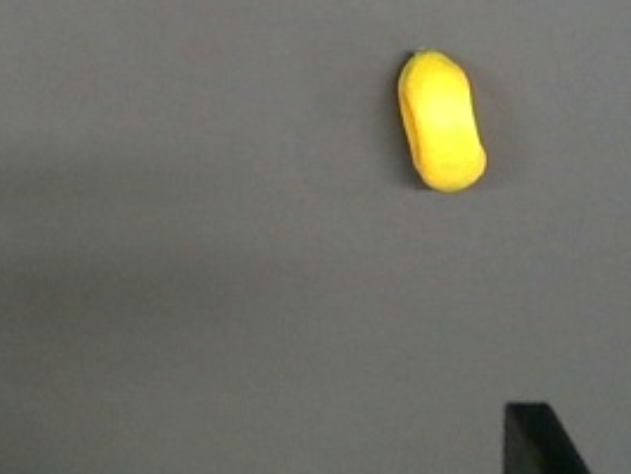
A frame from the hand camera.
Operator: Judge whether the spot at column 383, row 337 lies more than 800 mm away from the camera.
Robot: No.
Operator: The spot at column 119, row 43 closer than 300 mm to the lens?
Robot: No.
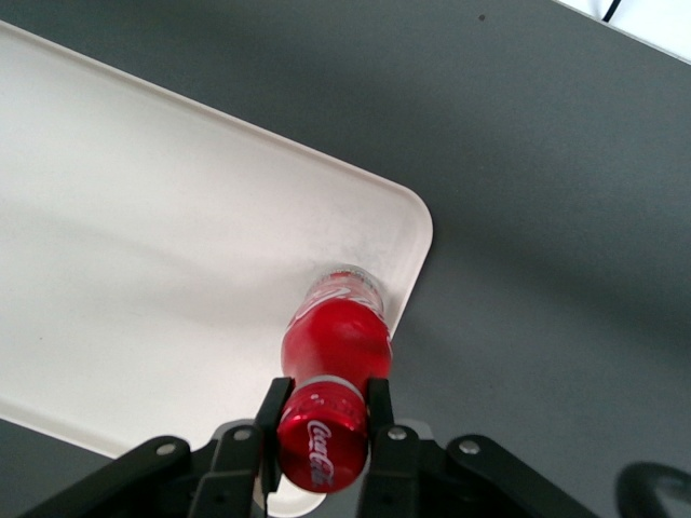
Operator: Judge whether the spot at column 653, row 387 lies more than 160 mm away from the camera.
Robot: Yes.
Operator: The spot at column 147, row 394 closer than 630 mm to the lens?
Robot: Yes.
